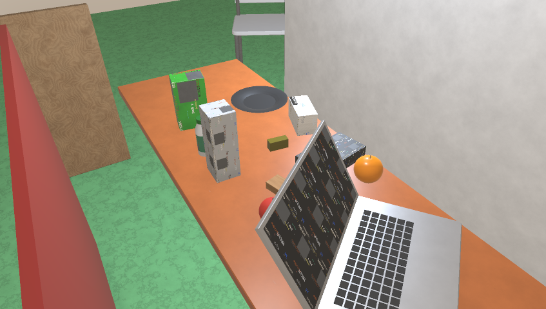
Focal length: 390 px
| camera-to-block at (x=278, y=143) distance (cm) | 111 |
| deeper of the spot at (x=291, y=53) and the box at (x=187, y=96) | spot at (x=291, y=53) |
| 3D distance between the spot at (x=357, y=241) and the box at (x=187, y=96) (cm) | 65 |
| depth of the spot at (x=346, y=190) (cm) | 89 |
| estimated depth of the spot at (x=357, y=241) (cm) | 83 |
